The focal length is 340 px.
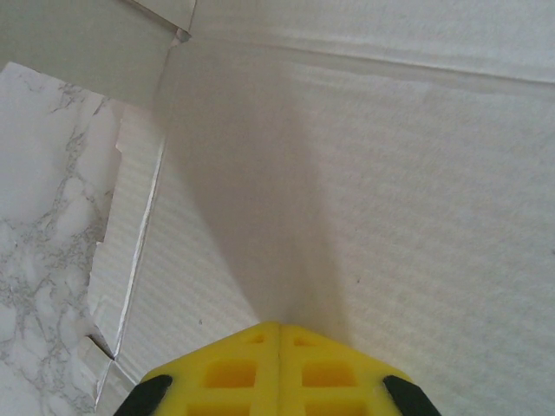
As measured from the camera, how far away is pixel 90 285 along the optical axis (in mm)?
152

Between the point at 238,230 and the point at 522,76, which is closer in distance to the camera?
the point at 522,76

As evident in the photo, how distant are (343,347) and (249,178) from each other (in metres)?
0.053

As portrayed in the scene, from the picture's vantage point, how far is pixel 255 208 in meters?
0.102

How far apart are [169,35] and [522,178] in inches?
4.48

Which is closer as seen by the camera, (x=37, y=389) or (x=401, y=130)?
(x=401, y=130)

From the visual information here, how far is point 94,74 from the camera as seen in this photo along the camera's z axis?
10.5 cm

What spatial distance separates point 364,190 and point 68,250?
0.147 meters

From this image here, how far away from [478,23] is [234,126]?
0.220 feet

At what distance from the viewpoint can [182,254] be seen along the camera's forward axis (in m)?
0.119

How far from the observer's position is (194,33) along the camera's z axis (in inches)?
4.59

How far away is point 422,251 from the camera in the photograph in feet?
0.253

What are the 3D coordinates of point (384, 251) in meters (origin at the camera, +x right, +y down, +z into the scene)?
(0.026, 0.010, 0.081)

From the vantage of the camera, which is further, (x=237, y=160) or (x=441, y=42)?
(x=237, y=160)

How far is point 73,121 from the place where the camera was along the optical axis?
0.161 m

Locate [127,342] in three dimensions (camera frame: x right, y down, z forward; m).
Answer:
(-0.061, 0.054, 0.138)

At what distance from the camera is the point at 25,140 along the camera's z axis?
0.189 m

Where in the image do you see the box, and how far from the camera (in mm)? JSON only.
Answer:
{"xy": [391, 172], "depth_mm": 81}
